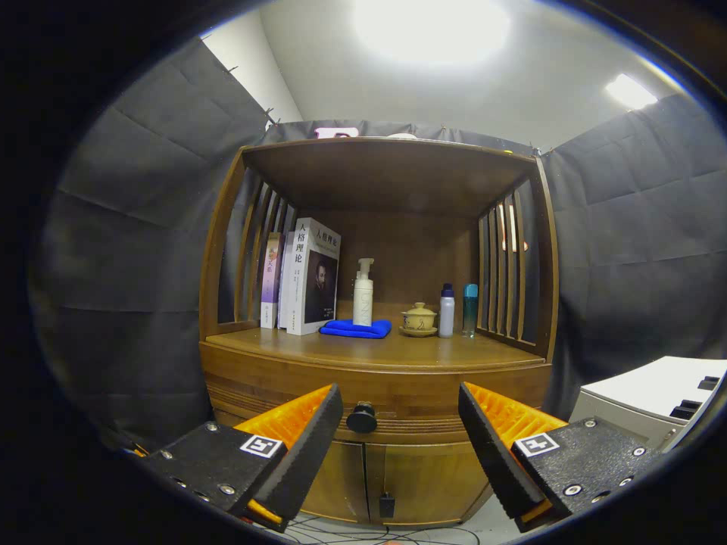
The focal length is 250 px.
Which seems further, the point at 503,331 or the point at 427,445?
the point at 503,331

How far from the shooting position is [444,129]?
3.893ft

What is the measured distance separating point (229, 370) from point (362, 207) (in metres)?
0.538

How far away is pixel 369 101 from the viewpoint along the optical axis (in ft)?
5.739

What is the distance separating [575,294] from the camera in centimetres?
79.0

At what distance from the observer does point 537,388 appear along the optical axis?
249 millimetres

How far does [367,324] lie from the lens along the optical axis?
0.544m

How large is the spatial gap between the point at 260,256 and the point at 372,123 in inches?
48.72

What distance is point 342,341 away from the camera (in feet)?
1.455

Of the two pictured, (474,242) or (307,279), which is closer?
(307,279)

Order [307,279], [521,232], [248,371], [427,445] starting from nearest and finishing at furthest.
[427,445] < [248,371] < [521,232] < [307,279]

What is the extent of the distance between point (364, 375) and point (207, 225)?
102.8 centimetres

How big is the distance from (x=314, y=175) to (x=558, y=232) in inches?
44.83

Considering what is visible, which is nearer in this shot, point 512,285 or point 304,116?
point 512,285

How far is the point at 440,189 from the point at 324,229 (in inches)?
10.91

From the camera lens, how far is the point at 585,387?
0.308 m

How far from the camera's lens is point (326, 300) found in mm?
570

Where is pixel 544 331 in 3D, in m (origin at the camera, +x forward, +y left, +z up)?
(0.278, -0.256, -0.096)

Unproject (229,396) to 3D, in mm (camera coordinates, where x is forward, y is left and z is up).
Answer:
(300, 220, -215)

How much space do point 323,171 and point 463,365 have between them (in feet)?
1.520

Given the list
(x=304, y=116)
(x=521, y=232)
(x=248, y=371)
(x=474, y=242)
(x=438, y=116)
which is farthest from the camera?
(x=304, y=116)

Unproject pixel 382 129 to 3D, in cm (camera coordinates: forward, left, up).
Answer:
(120.9, -7.6, 94.8)

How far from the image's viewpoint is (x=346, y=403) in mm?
281
